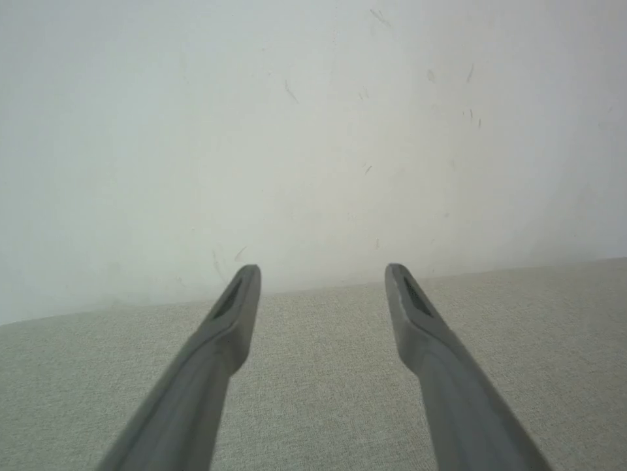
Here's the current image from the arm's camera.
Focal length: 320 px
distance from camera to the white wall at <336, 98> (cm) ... 44.9
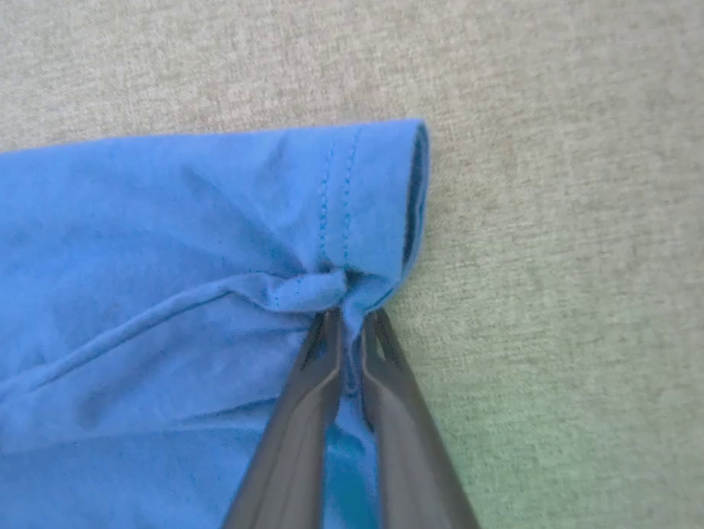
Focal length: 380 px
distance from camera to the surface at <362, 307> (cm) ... 9.3
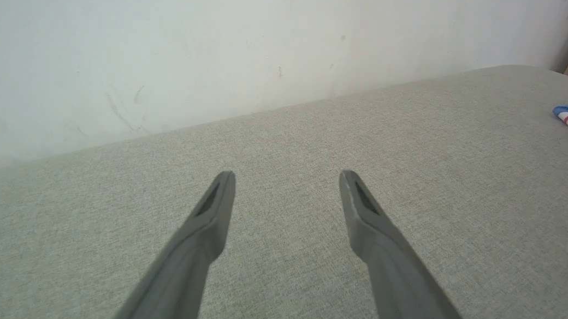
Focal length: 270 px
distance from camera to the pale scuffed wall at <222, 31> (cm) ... 40.6
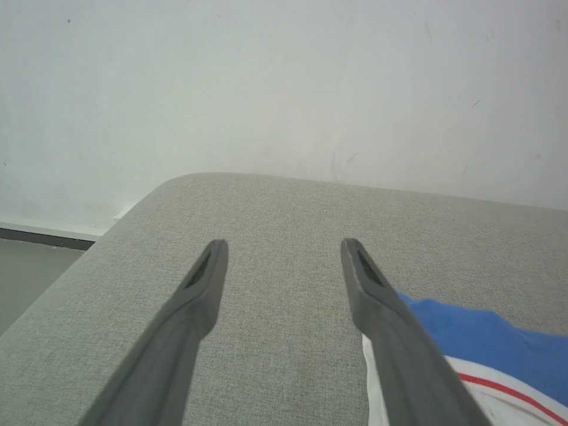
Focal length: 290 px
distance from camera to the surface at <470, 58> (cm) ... 48.2
